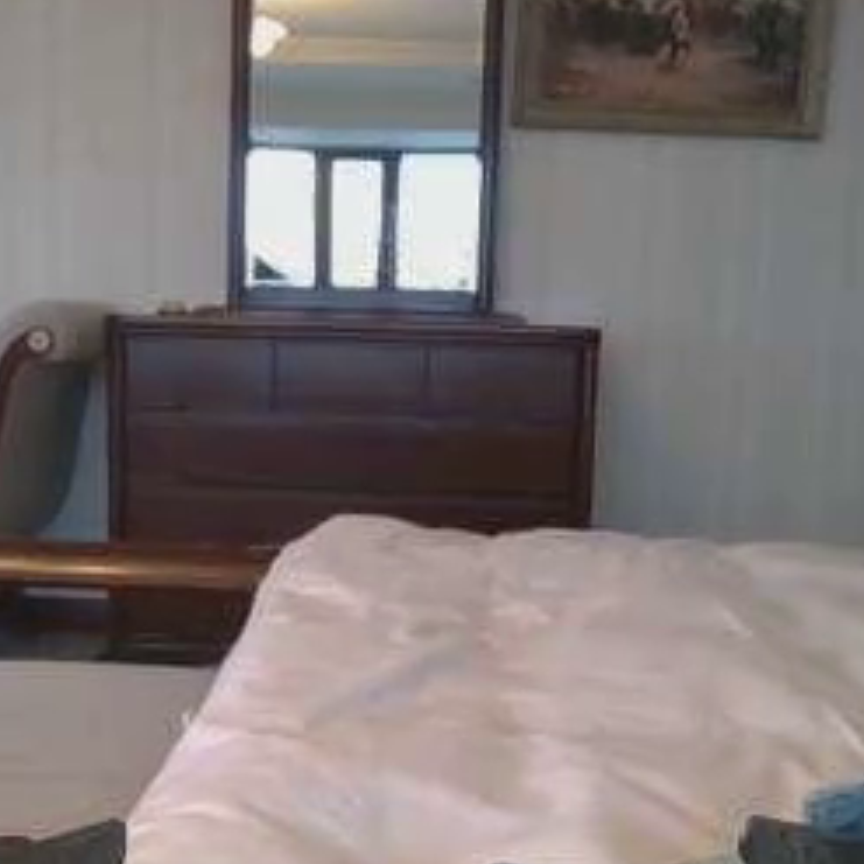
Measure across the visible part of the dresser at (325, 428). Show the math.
Real span ≈ 114.0 cm
Endpoints: (110, 428), (592, 428)
Span in the image = 592 - 110 = 482 px
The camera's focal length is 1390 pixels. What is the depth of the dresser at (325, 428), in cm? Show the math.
Distance from the camera = focal length * real span / span in the image = 1390 * 114.0 / 482 = 328.8 cm
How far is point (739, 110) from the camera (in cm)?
358.3
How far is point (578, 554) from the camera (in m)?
1.593
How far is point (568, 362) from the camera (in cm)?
322.5
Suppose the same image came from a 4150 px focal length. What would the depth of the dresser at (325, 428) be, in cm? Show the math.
Distance from the camera = focal length * real span / span in the image = 4150 * 114.0 / 482 = 981.5 cm
